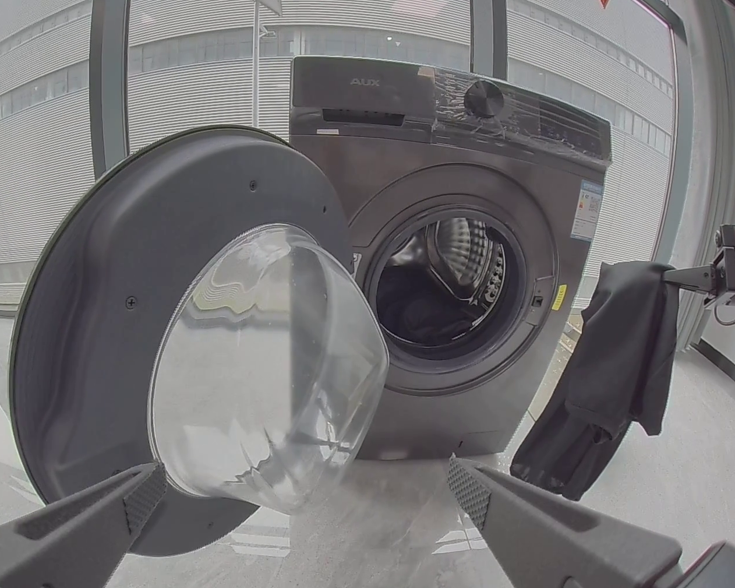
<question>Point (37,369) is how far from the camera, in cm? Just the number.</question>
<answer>9.6</answer>
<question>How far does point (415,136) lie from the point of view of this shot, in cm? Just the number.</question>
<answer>43.6</answer>
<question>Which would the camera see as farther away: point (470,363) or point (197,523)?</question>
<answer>point (470,363)</answer>
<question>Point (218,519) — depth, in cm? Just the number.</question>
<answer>24.5</answer>
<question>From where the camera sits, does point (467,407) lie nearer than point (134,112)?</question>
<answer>yes</answer>
